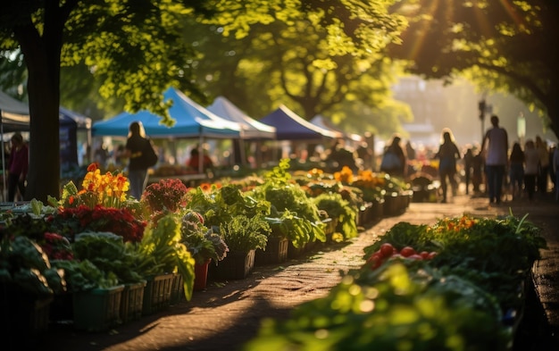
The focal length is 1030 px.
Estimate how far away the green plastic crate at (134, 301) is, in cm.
910.9
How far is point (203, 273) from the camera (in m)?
11.312
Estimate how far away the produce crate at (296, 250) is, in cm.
1485.9
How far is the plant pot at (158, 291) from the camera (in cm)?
962.5
